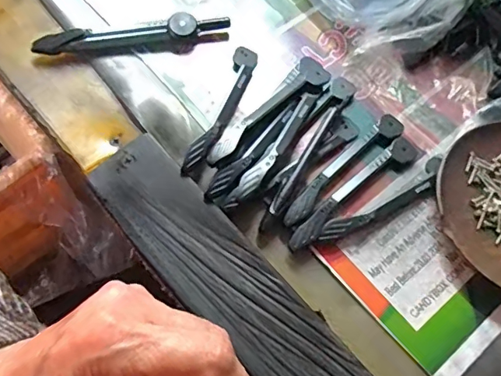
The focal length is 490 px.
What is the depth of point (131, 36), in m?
0.329
